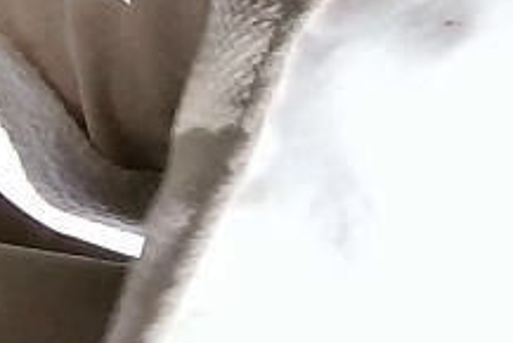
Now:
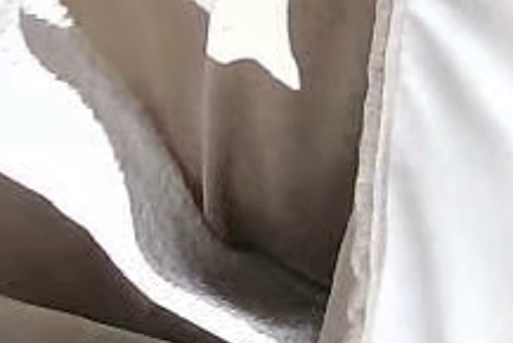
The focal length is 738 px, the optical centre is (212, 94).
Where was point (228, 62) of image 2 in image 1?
out of view
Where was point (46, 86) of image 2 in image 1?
out of view
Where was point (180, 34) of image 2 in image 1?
out of view
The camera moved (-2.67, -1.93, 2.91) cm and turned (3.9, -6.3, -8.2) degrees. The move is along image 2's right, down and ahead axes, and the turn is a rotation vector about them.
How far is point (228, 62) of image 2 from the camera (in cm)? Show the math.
Match in image 1: out of view, so can't triangulate
Estimated depth: about 36.8 cm
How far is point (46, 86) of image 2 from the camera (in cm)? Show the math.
Match in image 1: out of view, so can't triangulate
Estimated depth: about 43.1 cm
